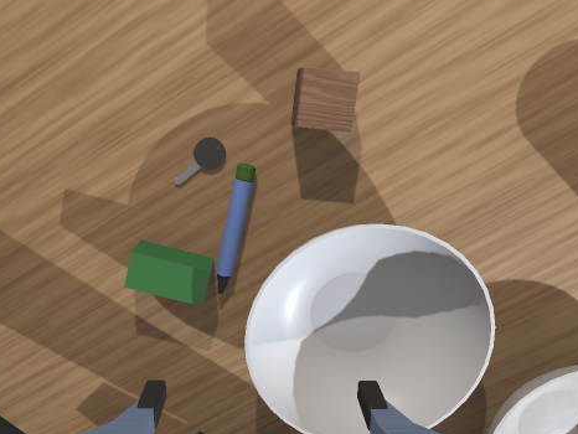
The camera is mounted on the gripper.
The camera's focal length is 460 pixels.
Let me know the depth of the key at (205, 158). [centimetres]
Answer: 37.2
what is distance between point (186, 380) and the block at (169, 272)
[centimetres]
Answer: 12.7
How much farther than the block at (169, 272) is the bowl at (369, 330) from the camera (centimetres)?
Answer: 5.9
What's the camera depth reading for the cube at (325, 98) (centimetres)?
Answer: 33.2
How much distance lies between the marker at (235, 225) and point (459, 221), point to point (centimetres)?
Answer: 19.1
From this vantage point, how far off is the marker at (235, 225) (centimetres)?
Answer: 37.5
At what distance from the camera does point (186, 380) appear (centimetres)?
Answer: 42.5
